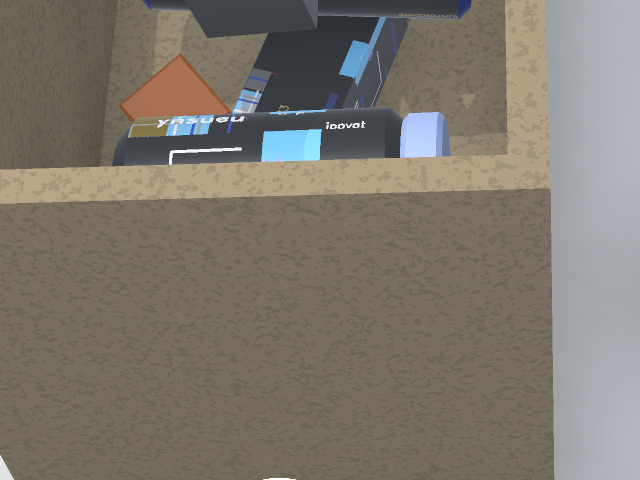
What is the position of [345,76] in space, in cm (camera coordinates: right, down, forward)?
(1.0, -6.6, 80.5)

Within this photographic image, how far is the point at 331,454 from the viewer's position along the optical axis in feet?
2.341

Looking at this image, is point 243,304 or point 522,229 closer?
point 522,229

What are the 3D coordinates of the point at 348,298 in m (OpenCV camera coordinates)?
(0.009, 0.018, 0.617)

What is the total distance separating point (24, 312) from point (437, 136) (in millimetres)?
168

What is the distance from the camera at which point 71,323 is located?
0.637 m

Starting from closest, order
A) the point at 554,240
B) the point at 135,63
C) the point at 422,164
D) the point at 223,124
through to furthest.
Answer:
the point at 422,164, the point at 223,124, the point at 554,240, the point at 135,63

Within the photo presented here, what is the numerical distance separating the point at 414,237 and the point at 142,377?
12.9 cm

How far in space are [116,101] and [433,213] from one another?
0.319 meters

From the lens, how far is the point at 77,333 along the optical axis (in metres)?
0.643

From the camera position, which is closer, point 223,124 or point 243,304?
point 243,304

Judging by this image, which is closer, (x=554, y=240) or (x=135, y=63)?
(x=554, y=240)

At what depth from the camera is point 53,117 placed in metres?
0.768

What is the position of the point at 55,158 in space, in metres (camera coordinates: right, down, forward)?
(-0.102, -0.031, 0.769)

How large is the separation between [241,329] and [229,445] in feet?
0.283

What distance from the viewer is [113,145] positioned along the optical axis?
2.794ft

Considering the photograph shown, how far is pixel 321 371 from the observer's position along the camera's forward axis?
65.9cm

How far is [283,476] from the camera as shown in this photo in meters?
0.731

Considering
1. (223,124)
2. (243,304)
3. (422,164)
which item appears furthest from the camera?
(223,124)

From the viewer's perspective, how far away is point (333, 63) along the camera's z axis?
80.9cm

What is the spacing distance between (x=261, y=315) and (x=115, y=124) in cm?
25.0

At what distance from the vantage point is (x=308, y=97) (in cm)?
80.2
